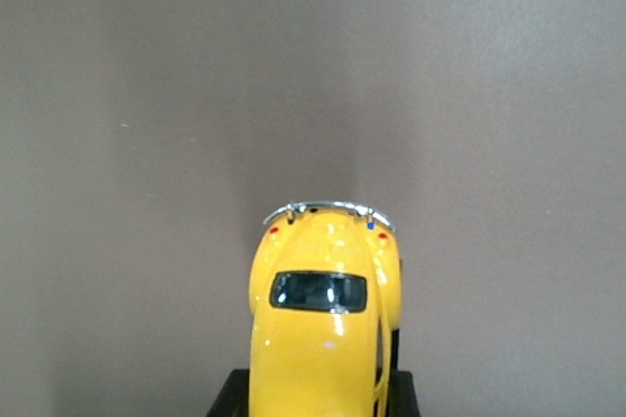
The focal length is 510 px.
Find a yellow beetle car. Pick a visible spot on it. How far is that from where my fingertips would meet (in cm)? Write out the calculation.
Where the fingertips would meet: pixel (323, 400), depth ≈ 16.4 cm
Yellow beetle car: pixel (325, 289), depth ≈ 13.7 cm
Ahead = object depth − fingertip depth = 13.7 − 16.4 = -2.7 cm
Right of the fingertips ≈ 0.2 cm
Down from the fingertips ≈ -4.0 cm
Total distance = √(ahead² + right² + down²) = √((-2.7)² + 0.2² + (-4.0)²) = 4.8 cm
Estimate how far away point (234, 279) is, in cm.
24.8
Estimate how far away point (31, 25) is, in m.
0.251
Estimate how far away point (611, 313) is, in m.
0.230
